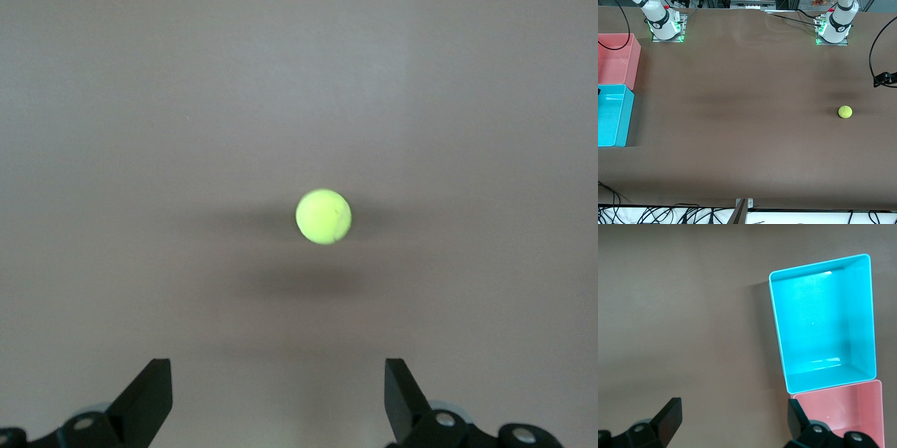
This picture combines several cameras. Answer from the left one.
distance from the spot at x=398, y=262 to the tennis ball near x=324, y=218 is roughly 13.5 centimetres
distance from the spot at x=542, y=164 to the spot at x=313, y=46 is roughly 31.4 centimetres
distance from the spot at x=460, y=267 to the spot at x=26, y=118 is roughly 59.0 centimetres
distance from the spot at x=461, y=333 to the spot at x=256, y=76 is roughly 43.7 centimetres
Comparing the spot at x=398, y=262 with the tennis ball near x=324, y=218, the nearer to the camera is the tennis ball near x=324, y=218.
